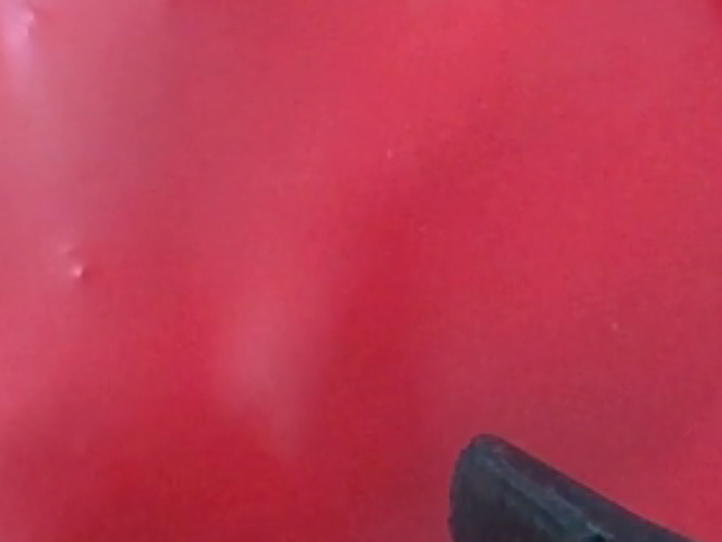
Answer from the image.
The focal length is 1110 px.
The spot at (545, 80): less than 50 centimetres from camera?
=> yes
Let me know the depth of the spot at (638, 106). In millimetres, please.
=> I'd say 223 millimetres.
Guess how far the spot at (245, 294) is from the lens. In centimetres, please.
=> It's about 20.8 centimetres away.
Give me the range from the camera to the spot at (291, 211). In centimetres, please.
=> Looks like 21.0 centimetres.
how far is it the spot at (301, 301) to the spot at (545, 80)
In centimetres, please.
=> approx 6.3 centimetres
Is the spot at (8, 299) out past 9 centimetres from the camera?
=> yes
